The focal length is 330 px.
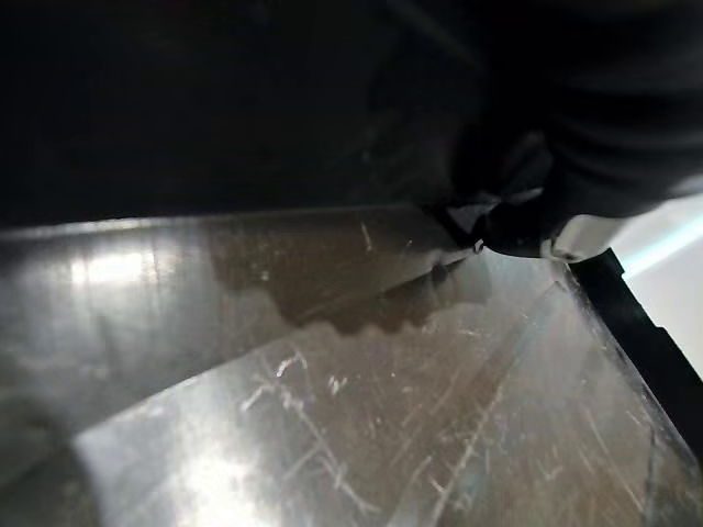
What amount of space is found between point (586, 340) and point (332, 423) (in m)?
0.166

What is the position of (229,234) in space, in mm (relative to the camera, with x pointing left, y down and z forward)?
(22, -6, 54)

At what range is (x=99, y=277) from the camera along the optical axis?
3.9 cm

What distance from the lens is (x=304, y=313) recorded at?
62mm

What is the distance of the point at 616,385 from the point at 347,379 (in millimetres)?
184

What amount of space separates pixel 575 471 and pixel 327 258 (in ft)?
0.405

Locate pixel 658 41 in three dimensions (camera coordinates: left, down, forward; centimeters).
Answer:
(-3.0, -2.4, 3.3)

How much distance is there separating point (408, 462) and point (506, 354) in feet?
0.175

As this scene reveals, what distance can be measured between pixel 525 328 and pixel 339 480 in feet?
0.285

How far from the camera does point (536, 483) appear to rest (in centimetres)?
10.2

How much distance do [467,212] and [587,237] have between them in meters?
0.033

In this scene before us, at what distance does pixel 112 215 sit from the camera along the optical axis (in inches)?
1.67

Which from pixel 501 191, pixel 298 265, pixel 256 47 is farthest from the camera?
pixel 501 191

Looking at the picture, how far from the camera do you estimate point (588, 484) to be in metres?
0.121

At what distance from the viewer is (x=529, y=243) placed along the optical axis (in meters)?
0.075

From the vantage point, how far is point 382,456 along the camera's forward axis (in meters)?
0.067

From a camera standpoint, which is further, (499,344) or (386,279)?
(499,344)

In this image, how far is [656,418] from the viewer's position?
19.3cm

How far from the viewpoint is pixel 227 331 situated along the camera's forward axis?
0.191 ft

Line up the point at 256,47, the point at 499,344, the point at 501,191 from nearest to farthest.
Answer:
the point at 256,47
the point at 501,191
the point at 499,344

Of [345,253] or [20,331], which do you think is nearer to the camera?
[20,331]

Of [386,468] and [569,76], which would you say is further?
[386,468]

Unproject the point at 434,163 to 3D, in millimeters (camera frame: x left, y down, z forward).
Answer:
(-14, -22, 65)
